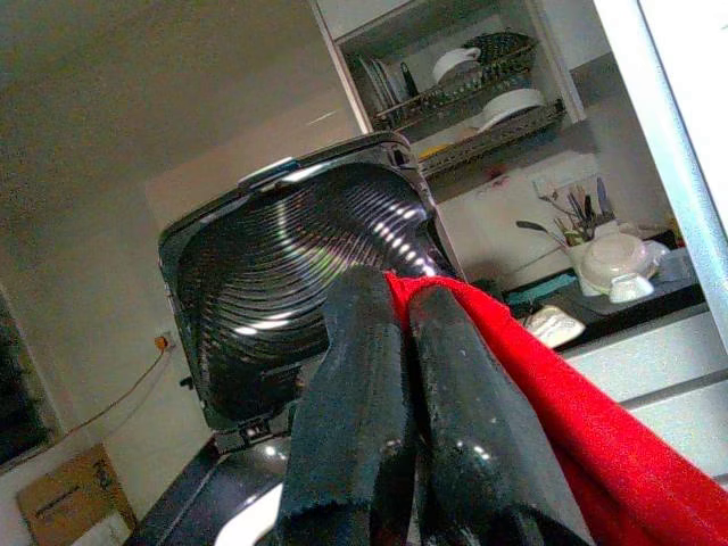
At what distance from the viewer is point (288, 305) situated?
0.755 metres

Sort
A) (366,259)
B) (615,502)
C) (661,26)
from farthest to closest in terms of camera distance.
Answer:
(366,259), (661,26), (615,502)

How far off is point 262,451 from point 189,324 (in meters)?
0.247

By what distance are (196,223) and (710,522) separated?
799 millimetres

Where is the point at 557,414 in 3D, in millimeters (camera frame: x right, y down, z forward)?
(33, 25, 78)

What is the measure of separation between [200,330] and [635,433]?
77.3cm

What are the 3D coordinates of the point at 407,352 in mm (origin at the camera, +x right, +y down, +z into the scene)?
(8, 14, 78)

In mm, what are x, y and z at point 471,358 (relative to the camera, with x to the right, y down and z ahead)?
(16, 13, 67)

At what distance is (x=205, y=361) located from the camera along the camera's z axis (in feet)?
2.532

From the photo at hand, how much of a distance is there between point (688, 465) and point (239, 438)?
802mm

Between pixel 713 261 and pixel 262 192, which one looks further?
pixel 262 192

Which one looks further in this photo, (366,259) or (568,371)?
(366,259)

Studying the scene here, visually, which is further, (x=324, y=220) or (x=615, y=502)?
(x=324, y=220)

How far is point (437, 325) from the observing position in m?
0.075

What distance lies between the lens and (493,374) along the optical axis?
2.55 inches

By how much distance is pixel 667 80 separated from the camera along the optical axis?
231 mm

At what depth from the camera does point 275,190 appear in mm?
755

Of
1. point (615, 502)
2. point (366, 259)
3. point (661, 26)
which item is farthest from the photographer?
point (366, 259)

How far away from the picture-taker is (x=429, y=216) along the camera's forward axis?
0.727m

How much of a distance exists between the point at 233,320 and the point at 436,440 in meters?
0.747

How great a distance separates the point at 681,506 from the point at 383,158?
27.88 inches

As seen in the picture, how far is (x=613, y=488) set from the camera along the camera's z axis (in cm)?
7.3

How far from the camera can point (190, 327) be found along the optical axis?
779 mm
